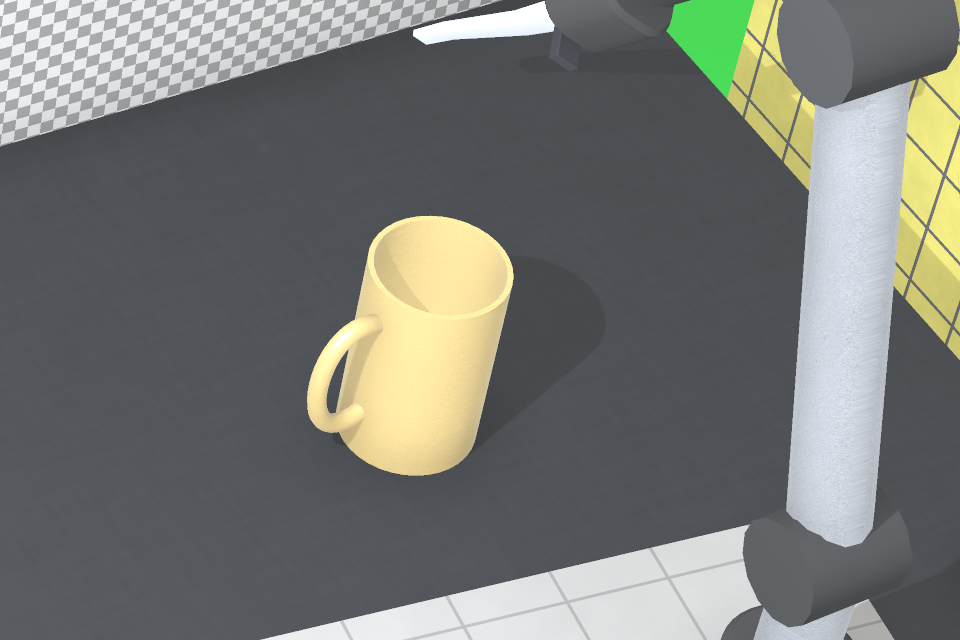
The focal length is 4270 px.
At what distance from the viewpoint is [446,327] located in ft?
6.988

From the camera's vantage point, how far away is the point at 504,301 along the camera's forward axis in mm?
2145

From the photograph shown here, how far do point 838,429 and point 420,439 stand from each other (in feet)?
0.901

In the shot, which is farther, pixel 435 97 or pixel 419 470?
pixel 435 97

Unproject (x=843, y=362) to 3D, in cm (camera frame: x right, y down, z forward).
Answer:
(16.8, 2.0, 197.7)

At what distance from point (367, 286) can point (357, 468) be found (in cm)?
10.9

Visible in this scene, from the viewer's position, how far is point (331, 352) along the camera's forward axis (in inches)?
84.00

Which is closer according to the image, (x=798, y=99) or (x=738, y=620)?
(x=738, y=620)

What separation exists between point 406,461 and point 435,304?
8.4 cm

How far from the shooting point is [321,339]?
89.16 inches

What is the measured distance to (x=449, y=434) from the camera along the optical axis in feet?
7.188

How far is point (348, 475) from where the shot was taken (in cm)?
219.8

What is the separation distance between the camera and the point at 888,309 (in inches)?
77.73

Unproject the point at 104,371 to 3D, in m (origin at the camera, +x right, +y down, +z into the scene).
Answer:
(-0.195, 0.027, 2.222)

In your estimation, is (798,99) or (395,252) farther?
(798,99)

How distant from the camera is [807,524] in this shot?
203.0 cm

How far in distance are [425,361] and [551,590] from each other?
0.437 ft

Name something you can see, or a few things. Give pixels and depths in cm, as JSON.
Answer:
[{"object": "mug", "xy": [417, 347], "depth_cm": 214.1}]
